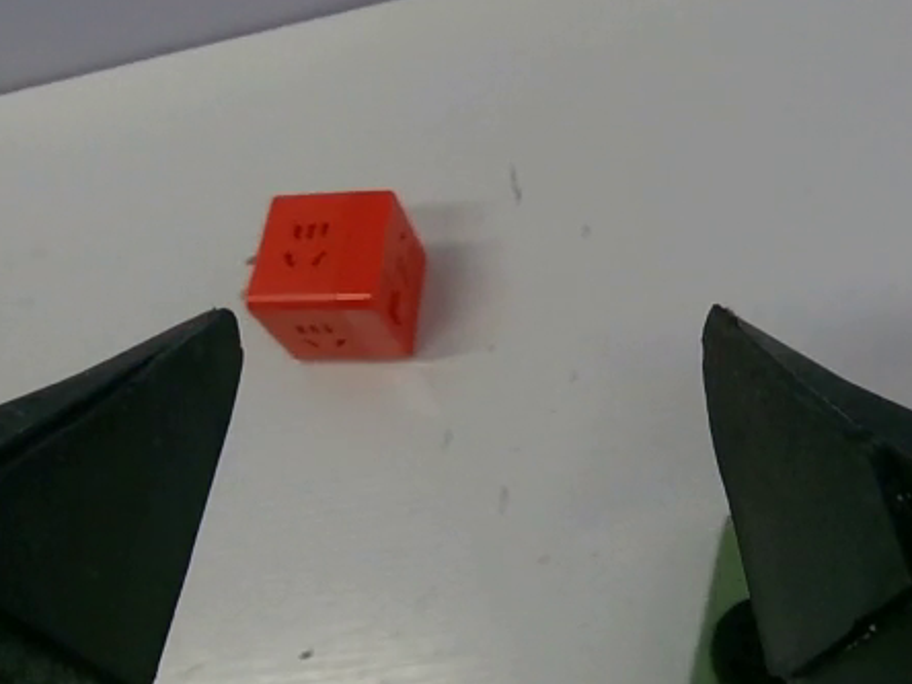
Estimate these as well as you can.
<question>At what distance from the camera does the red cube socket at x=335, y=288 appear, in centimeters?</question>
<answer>33.2 centimeters</answer>
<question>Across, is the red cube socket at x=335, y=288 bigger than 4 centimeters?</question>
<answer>yes</answer>
